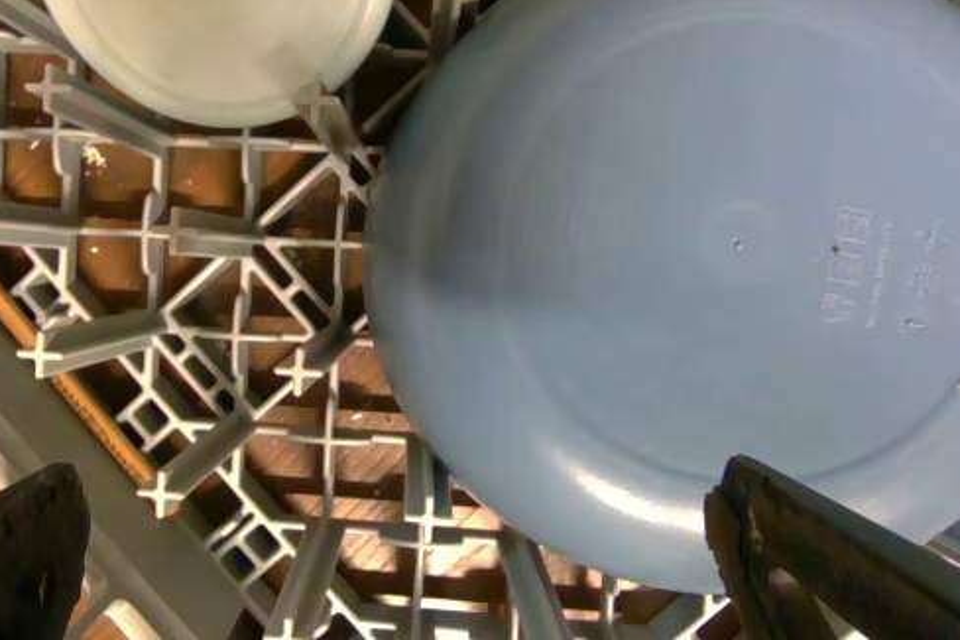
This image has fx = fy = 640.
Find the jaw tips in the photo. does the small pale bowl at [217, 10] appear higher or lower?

The small pale bowl at [217, 10] is higher in the photo.

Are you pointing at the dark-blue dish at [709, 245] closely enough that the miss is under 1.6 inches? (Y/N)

N

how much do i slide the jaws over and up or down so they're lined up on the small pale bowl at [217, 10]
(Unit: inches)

To center the small pale bowl on the tool axis, the gripper moves 1.9 inches left and 2.6 inches up.

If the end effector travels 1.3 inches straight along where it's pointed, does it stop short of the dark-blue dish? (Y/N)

Y

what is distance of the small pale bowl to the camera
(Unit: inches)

The distance between the lens and the small pale bowl is 6.9 inches.

